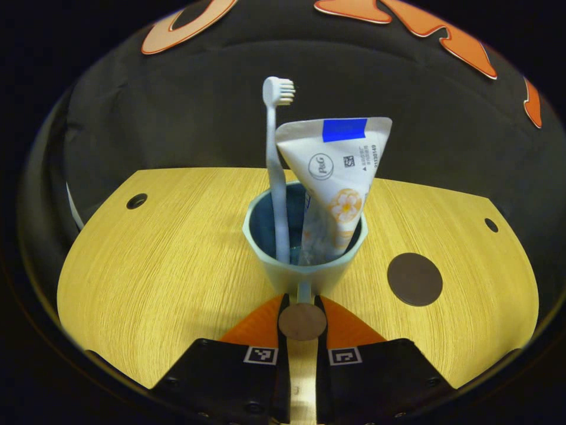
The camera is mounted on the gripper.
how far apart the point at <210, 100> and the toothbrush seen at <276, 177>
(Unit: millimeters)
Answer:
307 mm
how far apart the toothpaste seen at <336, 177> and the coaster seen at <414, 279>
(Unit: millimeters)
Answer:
223 mm
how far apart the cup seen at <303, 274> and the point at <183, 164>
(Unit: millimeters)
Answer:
459 mm
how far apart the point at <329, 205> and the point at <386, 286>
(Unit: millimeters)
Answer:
186 mm
